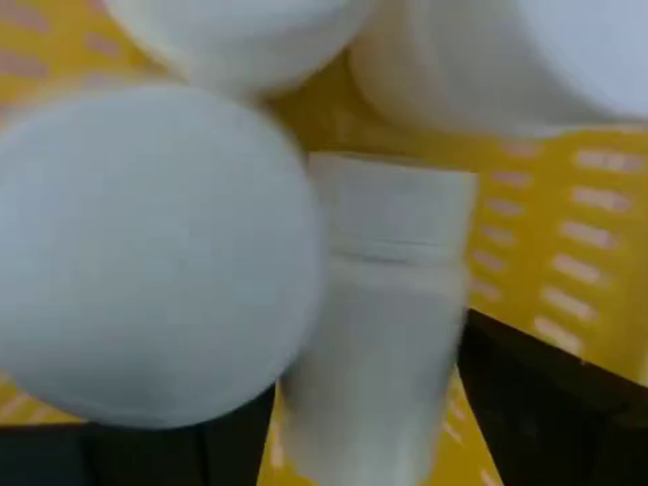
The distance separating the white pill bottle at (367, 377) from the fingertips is 26 millimeters.
